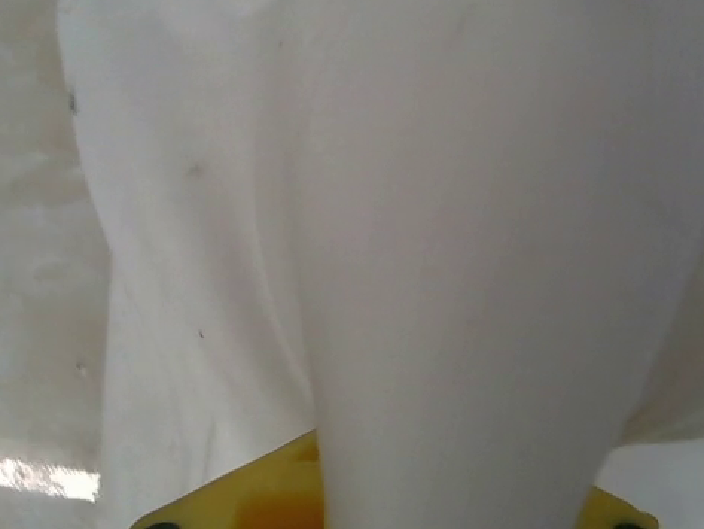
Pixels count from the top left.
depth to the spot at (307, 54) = 7.7 inches.
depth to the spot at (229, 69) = 7.9 inches.
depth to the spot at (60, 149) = 8.1 inches.
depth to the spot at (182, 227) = 7.9 inches.
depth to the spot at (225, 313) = 7.9 inches.
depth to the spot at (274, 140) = 7.6 inches.
